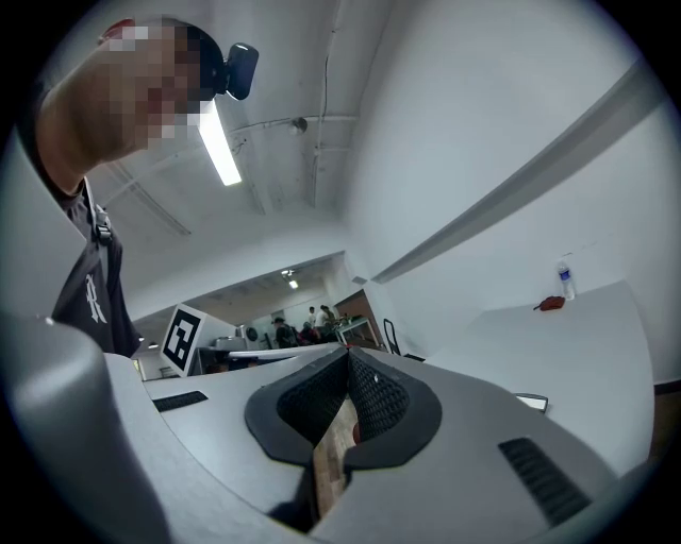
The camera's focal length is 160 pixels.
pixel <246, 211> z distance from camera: 2290 mm
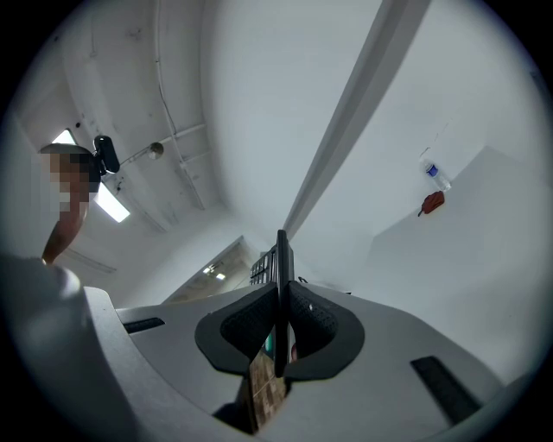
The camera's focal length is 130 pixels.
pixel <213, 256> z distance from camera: 1902 mm
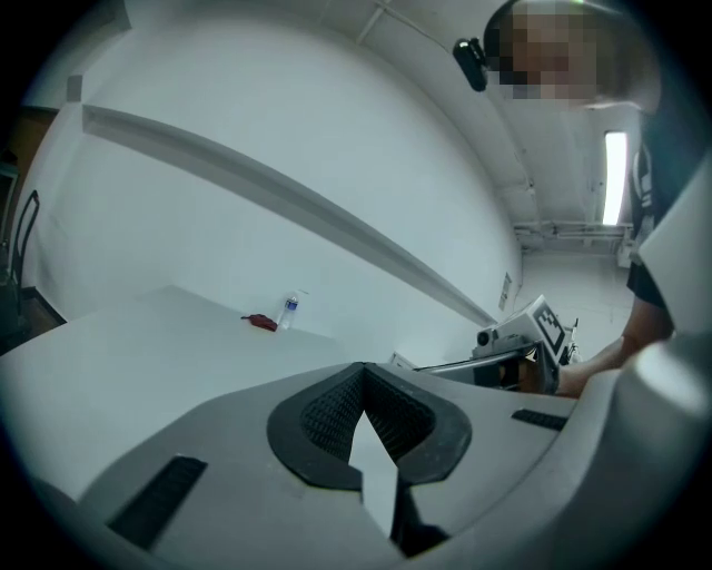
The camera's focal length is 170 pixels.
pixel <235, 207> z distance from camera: 630 mm
